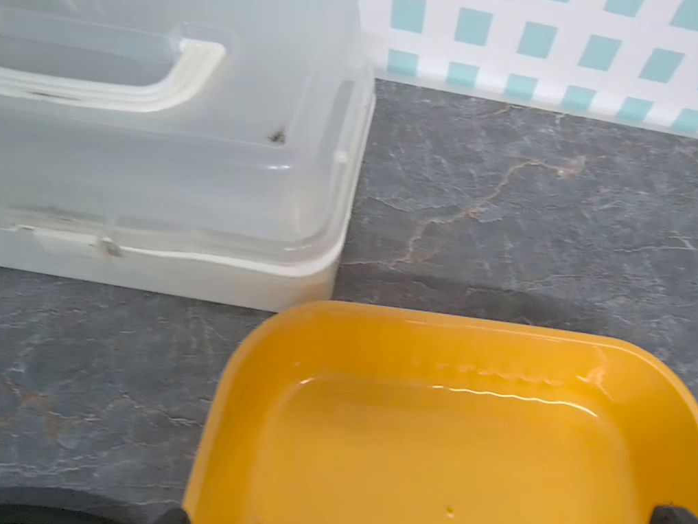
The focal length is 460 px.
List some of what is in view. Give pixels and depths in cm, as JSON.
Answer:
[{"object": "yellow bin", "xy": [464, 329], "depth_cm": 24.2}]

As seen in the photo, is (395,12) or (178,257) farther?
(395,12)

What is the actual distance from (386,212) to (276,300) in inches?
4.53

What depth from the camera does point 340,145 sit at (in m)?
0.241

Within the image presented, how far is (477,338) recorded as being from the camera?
0.807ft

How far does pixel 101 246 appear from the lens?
256 mm

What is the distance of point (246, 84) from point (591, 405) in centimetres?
26.2

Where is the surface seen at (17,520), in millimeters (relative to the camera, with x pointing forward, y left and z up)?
(245, 157, -118)

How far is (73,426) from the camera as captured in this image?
27.9cm

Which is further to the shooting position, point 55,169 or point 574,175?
point 574,175

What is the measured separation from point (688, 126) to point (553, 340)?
346 millimetres

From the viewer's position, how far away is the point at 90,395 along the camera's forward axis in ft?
0.943

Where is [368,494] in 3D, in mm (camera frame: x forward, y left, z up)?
(255, -13, -122)

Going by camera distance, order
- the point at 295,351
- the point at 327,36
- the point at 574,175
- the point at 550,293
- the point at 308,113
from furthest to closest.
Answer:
the point at 574,175 > the point at 550,293 > the point at 295,351 > the point at 327,36 > the point at 308,113

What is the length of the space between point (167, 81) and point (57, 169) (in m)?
0.062

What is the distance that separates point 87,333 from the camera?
1.007 feet

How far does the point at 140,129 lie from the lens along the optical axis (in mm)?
207

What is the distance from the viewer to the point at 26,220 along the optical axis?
0.253 metres
